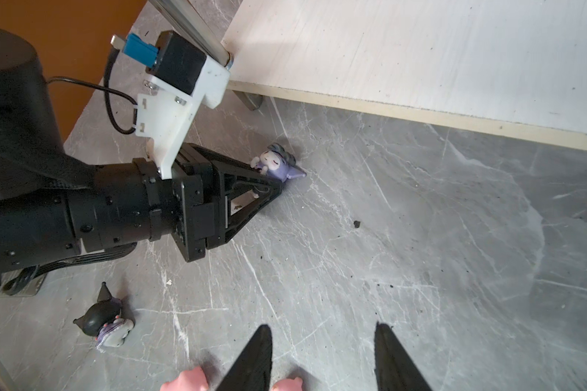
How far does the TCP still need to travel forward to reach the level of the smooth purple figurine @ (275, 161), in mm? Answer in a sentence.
The smooth purple figurine @ (275, 161) lies ahead of the gripper tips, along the gripper axis, by 186 mm.
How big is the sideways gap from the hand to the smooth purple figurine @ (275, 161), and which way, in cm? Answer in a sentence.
The left/right displacement of the smooth purple figurine @ (275, 161) relative to the tool tip is 4.6 cm left.
